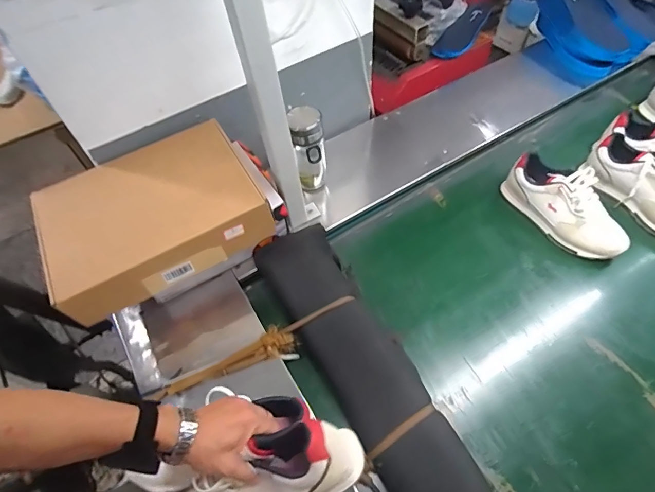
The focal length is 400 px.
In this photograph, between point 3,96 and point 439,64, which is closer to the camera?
point 439,64

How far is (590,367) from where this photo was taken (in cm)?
73.0

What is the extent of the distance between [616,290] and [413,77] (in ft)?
2.355

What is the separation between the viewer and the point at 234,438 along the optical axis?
480 millimetres

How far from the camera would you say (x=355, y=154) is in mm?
1079

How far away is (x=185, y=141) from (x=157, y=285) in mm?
293

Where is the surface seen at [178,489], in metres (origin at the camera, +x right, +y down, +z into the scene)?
(-0.209, 0.341, 0.565)

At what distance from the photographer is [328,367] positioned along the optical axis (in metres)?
0.781

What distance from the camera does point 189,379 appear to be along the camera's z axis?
0.703 metres

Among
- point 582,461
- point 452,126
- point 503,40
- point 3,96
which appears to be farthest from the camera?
point 503,40

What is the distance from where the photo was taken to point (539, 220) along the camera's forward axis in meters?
0.891

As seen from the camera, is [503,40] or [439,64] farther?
[503,40]

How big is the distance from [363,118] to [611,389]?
30.81 inches

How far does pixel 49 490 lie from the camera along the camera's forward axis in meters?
0.977

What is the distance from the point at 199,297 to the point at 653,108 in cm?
120.5

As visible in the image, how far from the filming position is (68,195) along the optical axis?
69.2 centimetres

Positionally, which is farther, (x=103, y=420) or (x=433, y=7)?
(x=433, y=7)

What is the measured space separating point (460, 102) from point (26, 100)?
1.311 m

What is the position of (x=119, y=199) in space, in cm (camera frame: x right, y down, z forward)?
(-35.7, -7.9, 69.1)

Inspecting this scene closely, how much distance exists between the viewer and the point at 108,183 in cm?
70.6

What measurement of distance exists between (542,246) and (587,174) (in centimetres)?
17.0

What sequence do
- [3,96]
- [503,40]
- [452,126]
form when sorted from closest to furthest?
1. [452,126]
2. [3,96]
3. [503,40]

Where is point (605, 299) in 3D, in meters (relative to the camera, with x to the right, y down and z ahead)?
(0.556, 0.108, 0.807)
